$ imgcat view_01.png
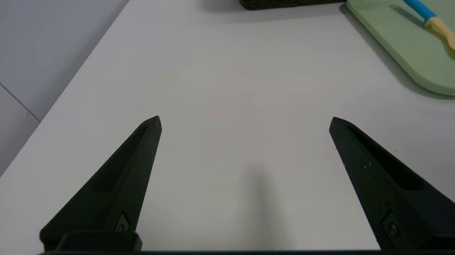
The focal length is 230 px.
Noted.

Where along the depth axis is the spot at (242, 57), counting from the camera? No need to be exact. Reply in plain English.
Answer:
Roughly 32 centimetres from the viewpoint.
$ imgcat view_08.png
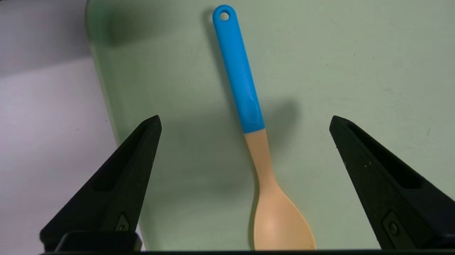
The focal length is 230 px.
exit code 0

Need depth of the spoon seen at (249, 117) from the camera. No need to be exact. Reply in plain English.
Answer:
It's roughly 14 centimetres from the lens.
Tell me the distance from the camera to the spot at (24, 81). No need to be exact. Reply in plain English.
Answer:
16 centimetres.
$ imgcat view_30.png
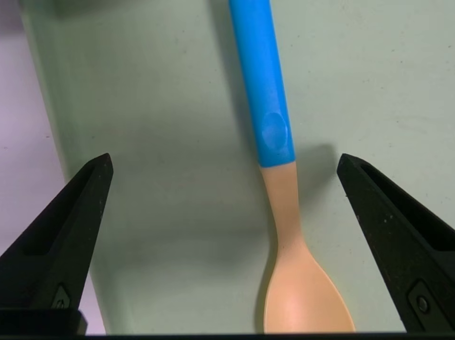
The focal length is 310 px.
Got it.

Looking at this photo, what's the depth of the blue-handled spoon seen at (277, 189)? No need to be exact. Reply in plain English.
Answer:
13 centimetres from the camera.
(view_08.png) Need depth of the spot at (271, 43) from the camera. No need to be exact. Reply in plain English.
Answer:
15 centimetres or so.
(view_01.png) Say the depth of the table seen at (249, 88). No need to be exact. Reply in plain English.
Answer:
I'd estimate 27 centimetres.
